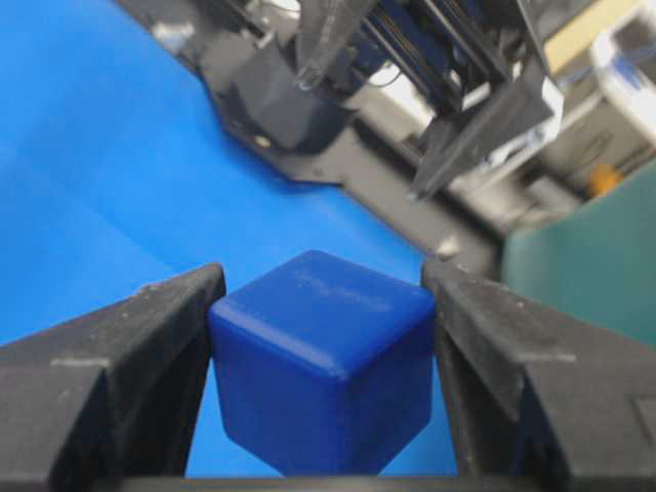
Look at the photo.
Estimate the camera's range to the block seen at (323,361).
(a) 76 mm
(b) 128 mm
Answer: b
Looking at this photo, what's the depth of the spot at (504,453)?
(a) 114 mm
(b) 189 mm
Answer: a
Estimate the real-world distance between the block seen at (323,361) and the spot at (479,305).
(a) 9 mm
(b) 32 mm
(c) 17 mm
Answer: b
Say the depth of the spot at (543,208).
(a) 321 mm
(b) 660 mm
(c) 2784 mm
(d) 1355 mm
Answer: c
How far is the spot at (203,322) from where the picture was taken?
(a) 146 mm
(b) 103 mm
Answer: a
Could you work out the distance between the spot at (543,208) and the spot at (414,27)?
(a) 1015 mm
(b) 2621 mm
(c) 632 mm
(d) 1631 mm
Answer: b
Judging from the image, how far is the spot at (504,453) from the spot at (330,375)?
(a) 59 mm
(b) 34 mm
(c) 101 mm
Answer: b
